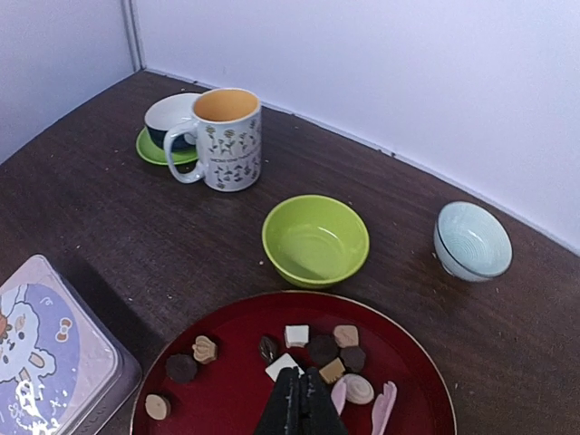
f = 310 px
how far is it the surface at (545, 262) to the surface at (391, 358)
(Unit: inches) 13.1 in
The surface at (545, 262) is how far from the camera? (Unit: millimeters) 383 mm
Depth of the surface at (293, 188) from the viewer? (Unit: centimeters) 43.6 cm
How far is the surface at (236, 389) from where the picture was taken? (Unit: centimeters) 25.7 cm
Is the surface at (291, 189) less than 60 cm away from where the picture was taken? yep
